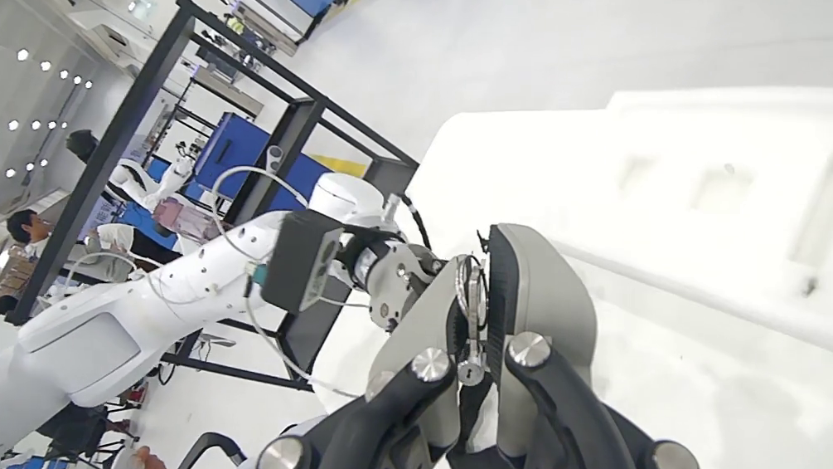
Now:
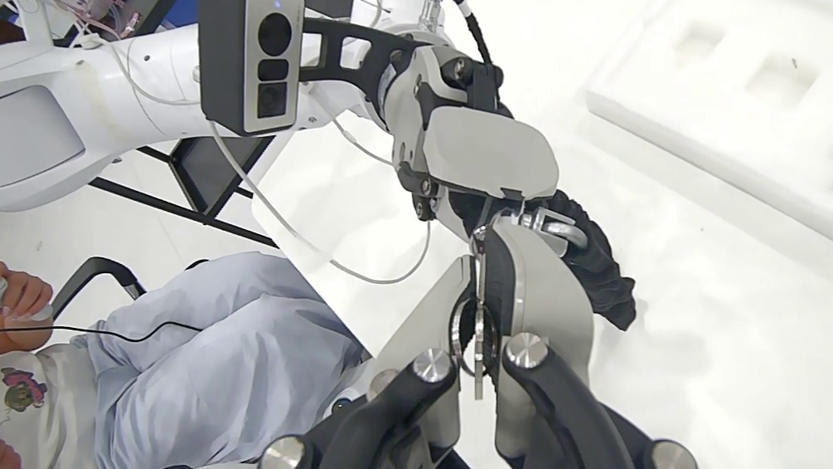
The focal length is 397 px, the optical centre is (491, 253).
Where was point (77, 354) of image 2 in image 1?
out of view
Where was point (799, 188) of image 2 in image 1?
[762, 299]
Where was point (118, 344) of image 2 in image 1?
out of view
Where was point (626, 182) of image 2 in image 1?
[601, 316]
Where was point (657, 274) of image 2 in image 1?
[644, 414]
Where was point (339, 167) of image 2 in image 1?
[372, 334]
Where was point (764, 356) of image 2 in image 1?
out of view
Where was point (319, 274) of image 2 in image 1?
hidden
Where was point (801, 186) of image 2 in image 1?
[763, 297]
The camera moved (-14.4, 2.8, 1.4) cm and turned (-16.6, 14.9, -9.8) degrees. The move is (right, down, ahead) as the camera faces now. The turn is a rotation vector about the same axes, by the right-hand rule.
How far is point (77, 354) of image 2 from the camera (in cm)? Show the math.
Same point in image 1: out of view, so can't triangulate
Depth: about 69.3 cm
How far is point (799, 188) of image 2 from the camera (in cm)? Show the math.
Same point in image 1: (762, 299)
Lens distortion: too large to triangulate
Depth: about 33.3 cm
